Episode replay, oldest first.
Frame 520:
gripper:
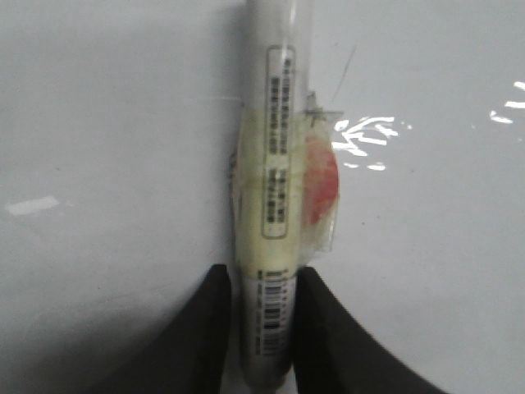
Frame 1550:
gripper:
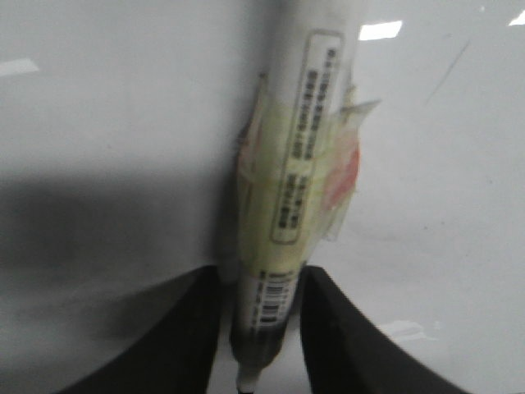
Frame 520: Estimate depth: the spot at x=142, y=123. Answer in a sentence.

The spot at x=142, y=123 appears at a camera distance of 11.5 cm.

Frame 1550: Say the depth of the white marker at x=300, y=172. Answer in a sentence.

Judging by eye, the white marker at x=300, y=172 is 8.1 cm from the camera.

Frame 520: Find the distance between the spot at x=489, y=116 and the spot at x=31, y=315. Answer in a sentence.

Measured point to point, the spot at x=489, y=116 and the spot at x=31, y=315 are 15.0 cm apart.

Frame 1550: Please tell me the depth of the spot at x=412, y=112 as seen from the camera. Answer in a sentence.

The spot at x=412, y=112 is at a depth of 10.7 cm.

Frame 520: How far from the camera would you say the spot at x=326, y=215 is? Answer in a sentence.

The z-distance from the camera to the spot at x=326, y=215 is 11.1 cm.

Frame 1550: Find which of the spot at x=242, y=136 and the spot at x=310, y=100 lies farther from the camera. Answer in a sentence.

Of the spot at x=242, y=136 and the spot at x=310, y=100, the one with the larger depth is the spot at x=242, y=136.

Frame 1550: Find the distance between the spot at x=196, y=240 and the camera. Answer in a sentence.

The distance from the camera to the spot at x=196, y=240 comes out to 11.6 cm.

